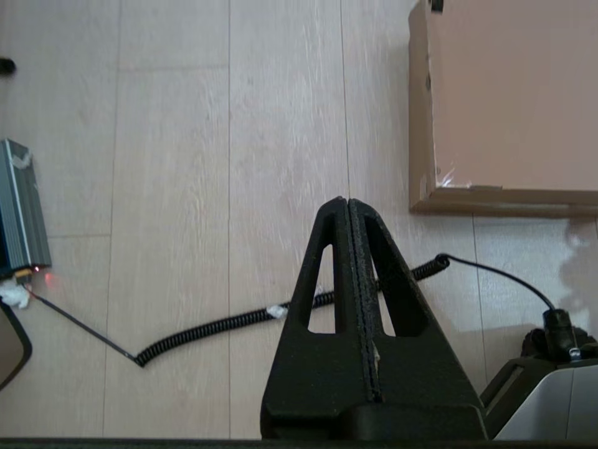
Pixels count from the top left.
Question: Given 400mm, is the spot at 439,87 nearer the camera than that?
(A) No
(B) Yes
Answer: A

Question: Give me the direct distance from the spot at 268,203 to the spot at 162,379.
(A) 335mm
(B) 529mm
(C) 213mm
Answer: A

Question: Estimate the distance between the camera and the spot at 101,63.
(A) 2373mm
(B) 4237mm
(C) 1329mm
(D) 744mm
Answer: D

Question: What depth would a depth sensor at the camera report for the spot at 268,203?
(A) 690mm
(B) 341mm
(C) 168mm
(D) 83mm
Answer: A

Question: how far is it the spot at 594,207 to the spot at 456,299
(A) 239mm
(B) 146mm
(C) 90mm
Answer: A

